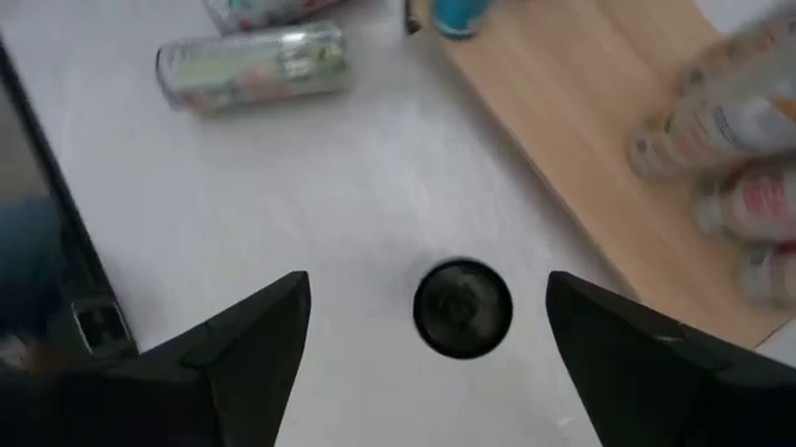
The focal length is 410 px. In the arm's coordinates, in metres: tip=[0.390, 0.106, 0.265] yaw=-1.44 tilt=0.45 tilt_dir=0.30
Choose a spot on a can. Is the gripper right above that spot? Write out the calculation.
Can: at (463, 22)
Going straight down, the gripper lands at: (431, 273)
Offset right in the image ≈ 0.025 m
Offset up in the image ≈ 0.193 m
Image right, in the arm's axes = (cos(yaw), sin(yaw)) = (cos(-1.44), sin(-1.44)) = (0.130, -0.991)
Image up, in the arm's axes = (-sin(yaw), cos(yaw)) = (0.991, 0.130)
Move = offset right * image right + offset up * image up = 0.025 * (0.130, -0.991) + 0.193 * (0.991, 0.130) = (0.195, 0.000) m
Target = tip + move = (0.390, 0.106) + (0.195, 0.000) = (0.585, 0.106) m
Length of the move = sqrt(0.195^2 + 0.000^2) = 0.195 m
Lined up (within 0.02 m)? 0.195 >= 0.02, so no
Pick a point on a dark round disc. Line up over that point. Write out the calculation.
Dark round disc: at (463, 297)
Going straight down, the gripper lands at: (431, 273)
Offset right in the image ≈ 0.017 m
Offset up in the image ≈ -0.013 m
Image right, in the arm's axes = (cos(yaw), sin(yaw)) = (cos(-1.44), sin(-1.44)) = (0.130, -0.991)
Image up, in the arm's axes = (-sin(yaw), cos(yaw)) = (0.991, 0.130)
Move = offset right * image right + offset up * image up = 0.017 * (0.130, -0.991) + (-0.013) * (0.991, 0.130) = (-0.011, -0.019) m
Target = tip + move = (0.390, 0.106) + (-0.011, -0.019) = (0.379, 0.087) m
Length of the move = sqrt((-0.011)^2 + (-0.019)^2) = 0.022 m
Lined up to begin with (within 0.02 m)? 0.022 >= 0.02, so no
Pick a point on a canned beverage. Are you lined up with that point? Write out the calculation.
Canned beverage: at (286, 62)
Going straight down, the gripper lands at: (431, 273)
Offset right in the image ≈ -0.121 m
Offset up in the image ≈ 0.171 m
Image right, in the arm's axes = (cos(yaw), sin(yaw)) = (cos(-1.44), sin(-1.44)) = (0.130, -0.991)
Image up, in the arm's axes = (-sin(yaw), cos(yaw)) = (0.991, 0.130)
Move = offset right * image right + offset up * image up = -0.121 * (0.130, -0.991) + 0.171 * (0.991, 0.130) = (0.154, 0.142) m
Target = tip + move = (0.390, 0.106) + (0.154, 0.142) = (0.544, 0.248) m
Length of the move = sqrt(0.154^2 + 0.142^2) = 0.209 m
Lined up (within 0.02 m)? 0.209 >= 0.02, so no
